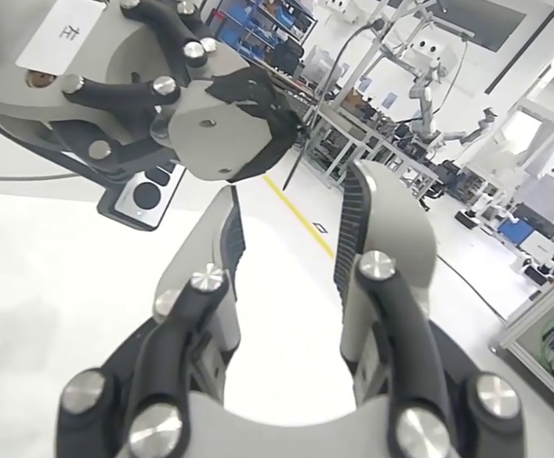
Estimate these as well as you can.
From where this photo was taken, how far away is the point at <466, 81>?
(A) 5.56 metres (B) 2.72 metres
(A)
Estimate the true distance between the point at <466, 81> and the point at <479, 421>.
(A) 17.22 metres (B) 6.87 metres (C) 10.87 metres
(B)
How far is it from the point at <489, 211> over to the point at <302, 339>?
(A) 11.76 metres (B) 4.12 metres (C) 6.96 metres
(C)
camera to the point at <489, 211> longer than camera to the point at <479, 421>?
(A) No (B) Yes
(B)
Report the depth value at the point at <9, 42>.
(A) 0.58 metres (B) 0.28 metres (C) 1.20 metres (D) 0.13 metres
(D)
Is the gap between the camera and the point at <302, 339> smaller than 0.3 metres?
(A) Yes (B) No
(B)
Does the point at <233, 82> lie beyond 0.07 metres of the camera?
(A) Yes (B) No
(A)
